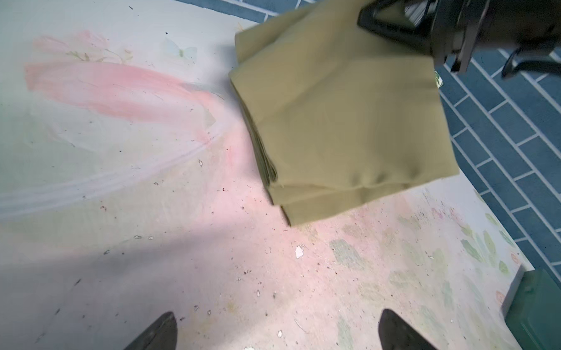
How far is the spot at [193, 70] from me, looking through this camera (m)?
0.28
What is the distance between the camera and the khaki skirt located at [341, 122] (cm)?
22
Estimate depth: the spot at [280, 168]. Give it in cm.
22
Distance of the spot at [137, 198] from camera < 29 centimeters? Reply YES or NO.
YES
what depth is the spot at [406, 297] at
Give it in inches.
10
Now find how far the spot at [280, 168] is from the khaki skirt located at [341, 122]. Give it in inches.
3
